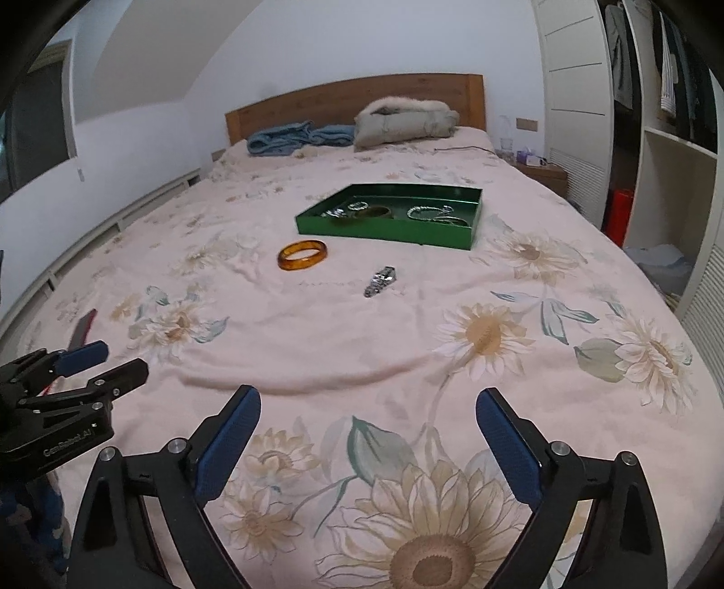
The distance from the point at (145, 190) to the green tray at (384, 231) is 210 cm.
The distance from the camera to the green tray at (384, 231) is 41 cm.
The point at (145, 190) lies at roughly 143 cm from the camera.
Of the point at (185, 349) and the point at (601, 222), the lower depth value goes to the point at (185, 349).
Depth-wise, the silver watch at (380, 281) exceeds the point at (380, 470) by 17 cm.
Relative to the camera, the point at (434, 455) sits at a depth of 16 cm.
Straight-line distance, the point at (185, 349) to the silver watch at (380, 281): 24 cm.
